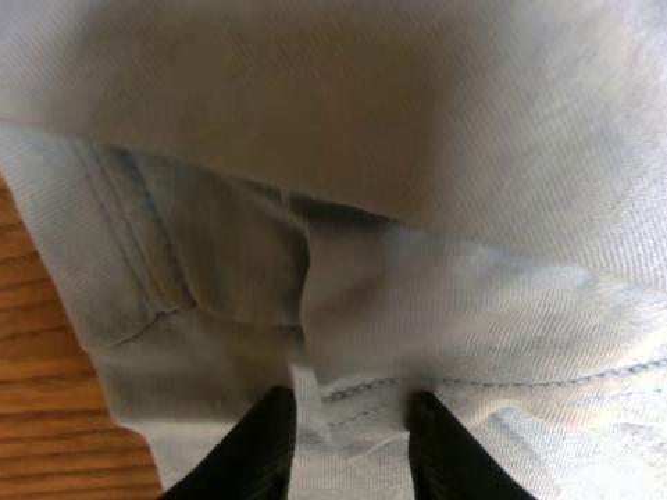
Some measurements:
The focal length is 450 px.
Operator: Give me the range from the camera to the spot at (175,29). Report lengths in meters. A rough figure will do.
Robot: 0.07
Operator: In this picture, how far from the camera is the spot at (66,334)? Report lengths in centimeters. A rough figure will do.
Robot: 10
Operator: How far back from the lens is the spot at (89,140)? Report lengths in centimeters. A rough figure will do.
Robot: 7
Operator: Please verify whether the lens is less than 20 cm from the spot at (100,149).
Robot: Yep
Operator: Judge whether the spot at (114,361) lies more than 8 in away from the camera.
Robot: Nope
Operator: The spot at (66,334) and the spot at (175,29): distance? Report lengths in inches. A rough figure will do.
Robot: 3
